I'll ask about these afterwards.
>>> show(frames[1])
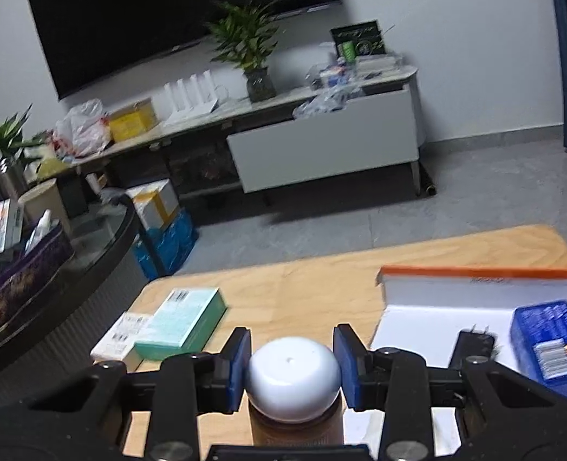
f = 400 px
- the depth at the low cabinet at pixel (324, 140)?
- Around 1.26 m.
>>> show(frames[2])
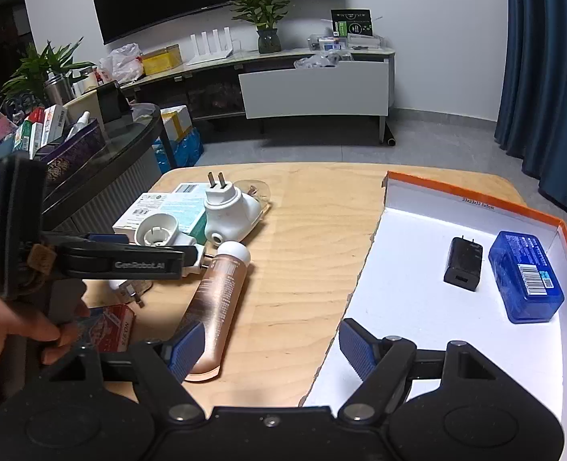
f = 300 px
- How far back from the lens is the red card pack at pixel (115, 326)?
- The camera is 0.23 m from the red card pack at pixel (115, 326).
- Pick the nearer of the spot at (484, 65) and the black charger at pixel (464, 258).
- The black charger at pixel (464, 258) is the nearer one.
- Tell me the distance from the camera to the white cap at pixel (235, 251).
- Around 0.27 m.
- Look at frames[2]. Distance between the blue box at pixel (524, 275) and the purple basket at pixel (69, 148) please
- My estimate is 0.63 m.
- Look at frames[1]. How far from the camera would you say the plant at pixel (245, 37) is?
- About 1.33 m.
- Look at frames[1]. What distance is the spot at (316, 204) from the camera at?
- About 1.58 m from the camera.
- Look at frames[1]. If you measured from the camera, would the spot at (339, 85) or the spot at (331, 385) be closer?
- The nearer one is the spot at (331, 385).
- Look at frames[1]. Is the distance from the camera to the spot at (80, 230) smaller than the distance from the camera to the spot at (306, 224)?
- Yep.
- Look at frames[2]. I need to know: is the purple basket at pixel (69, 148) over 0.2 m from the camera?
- Yep.
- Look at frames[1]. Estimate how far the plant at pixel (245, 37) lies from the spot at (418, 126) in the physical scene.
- 0.68 m
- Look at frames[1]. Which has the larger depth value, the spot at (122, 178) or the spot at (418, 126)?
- That would be the spot at (122, 178).
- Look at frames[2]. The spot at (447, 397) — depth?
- That's 0.05 m.
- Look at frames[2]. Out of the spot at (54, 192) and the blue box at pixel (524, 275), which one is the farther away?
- The spot at (54, 192) is further.
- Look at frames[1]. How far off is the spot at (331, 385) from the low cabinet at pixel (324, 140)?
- Estimated: 1.21 m.
